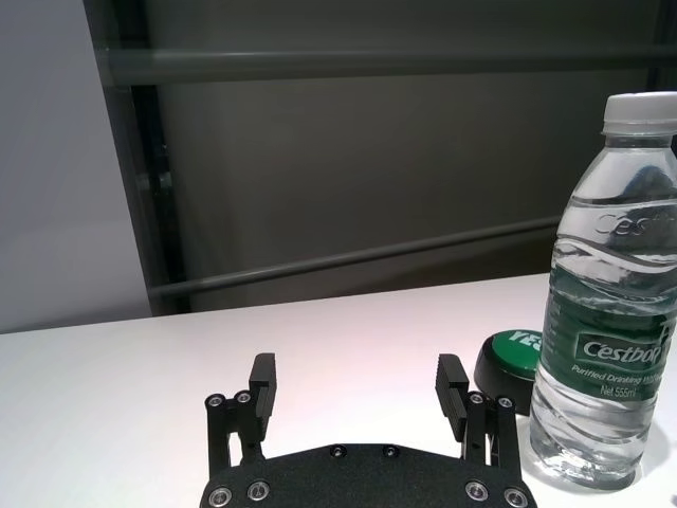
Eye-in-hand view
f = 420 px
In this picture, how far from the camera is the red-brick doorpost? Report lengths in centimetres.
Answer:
I can't find the red-brick doorpost in this picture.
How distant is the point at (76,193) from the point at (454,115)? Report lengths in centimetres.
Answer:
Best guess: 79.0 cm.
